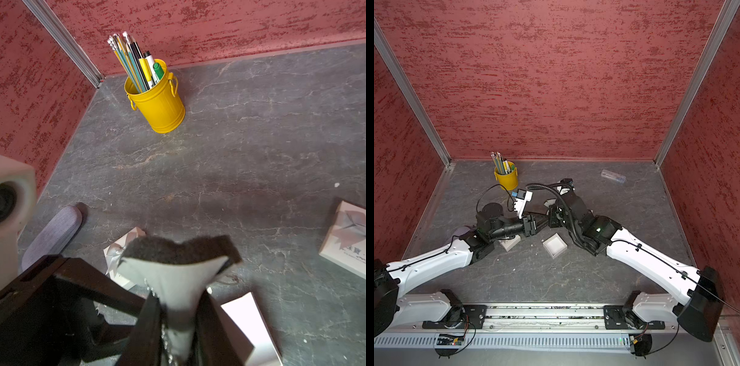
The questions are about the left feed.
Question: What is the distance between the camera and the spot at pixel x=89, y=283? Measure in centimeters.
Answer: 12.6 cm.

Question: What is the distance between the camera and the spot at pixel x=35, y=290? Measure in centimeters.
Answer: 11.3 cm.

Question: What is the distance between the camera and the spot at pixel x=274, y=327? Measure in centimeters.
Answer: 27.5 cm.

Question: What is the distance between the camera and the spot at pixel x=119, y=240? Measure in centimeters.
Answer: 36.5 cm.

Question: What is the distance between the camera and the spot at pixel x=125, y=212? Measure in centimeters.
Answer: 43.3 cm.

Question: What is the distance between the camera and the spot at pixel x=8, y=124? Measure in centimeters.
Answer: 53.0 cm.

